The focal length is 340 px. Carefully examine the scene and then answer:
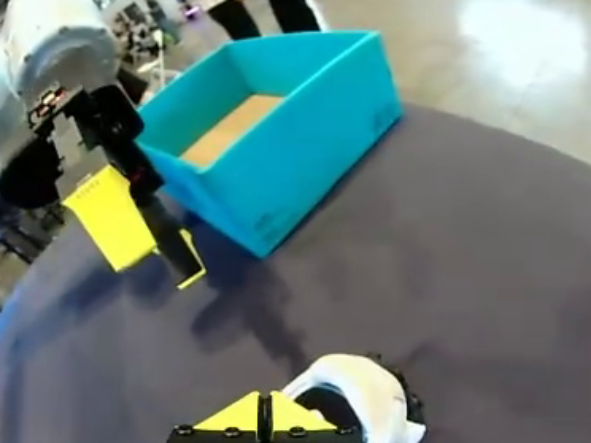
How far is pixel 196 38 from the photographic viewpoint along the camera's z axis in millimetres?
5031

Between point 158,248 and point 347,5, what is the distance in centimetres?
476.9

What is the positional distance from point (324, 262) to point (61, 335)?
46.2 centimetres

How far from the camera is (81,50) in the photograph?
183 millimetres

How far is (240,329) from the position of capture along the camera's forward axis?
0.33 m

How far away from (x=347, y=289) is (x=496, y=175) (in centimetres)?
22.7

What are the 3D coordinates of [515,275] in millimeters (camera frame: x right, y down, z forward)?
(208, 42, 263)

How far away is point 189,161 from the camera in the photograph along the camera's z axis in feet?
2.01

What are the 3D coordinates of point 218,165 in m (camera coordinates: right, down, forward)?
(-0.068, -0.051, 0.295)

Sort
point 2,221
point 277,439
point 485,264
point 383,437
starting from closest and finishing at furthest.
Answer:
point 277,439
point 383,437
point 485,264
point 2,221

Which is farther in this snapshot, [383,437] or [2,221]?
[2,221]

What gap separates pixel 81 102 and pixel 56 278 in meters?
0.60

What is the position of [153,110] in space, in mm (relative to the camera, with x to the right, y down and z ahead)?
(-259, -217, 565)

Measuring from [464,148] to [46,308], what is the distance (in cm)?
76.8

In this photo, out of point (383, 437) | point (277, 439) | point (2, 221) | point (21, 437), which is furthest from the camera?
point (2, 221)

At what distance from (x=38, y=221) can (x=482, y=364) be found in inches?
139.21

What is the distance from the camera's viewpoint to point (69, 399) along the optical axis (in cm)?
34.9

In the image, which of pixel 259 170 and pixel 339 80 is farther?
pixel 339 80

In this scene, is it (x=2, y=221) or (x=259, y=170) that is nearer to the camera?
(x=259, y=170)

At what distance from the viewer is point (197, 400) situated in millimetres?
293

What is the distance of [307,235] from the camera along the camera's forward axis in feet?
1.26

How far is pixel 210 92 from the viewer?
0.63 meters

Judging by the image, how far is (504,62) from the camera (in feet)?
6.14
